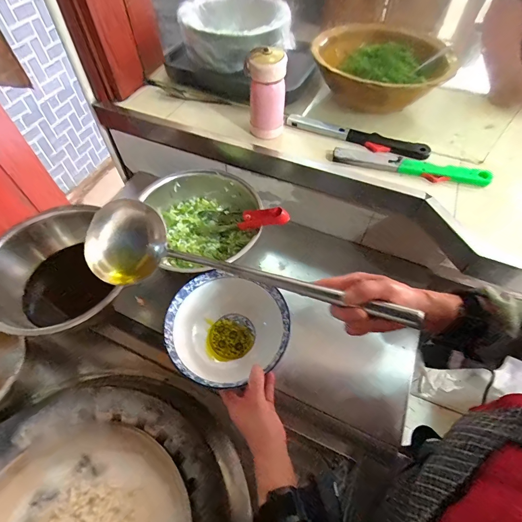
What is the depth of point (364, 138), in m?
0.632
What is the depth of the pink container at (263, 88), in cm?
59.6
